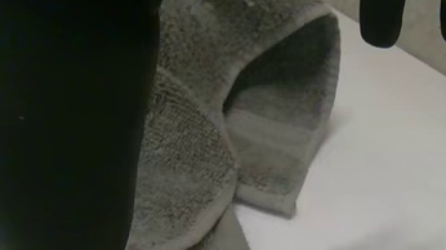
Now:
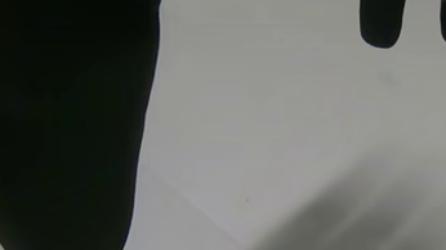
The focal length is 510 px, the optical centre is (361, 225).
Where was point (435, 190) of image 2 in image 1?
out of view
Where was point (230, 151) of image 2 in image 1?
out of view
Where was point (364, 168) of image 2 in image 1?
out of view
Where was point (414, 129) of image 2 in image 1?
out of view
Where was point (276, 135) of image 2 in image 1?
out of view
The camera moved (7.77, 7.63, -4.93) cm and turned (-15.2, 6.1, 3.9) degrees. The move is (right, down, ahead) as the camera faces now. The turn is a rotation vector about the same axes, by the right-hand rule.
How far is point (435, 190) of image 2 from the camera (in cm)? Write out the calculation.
Match in image 1: out of view, so can't triangulate
Estimated depth ≈ 30.9 cm
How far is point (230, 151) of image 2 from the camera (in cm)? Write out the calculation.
Match in image 1: out of view, so can't triangulate
Estimated depth ≈ 26.3 cm
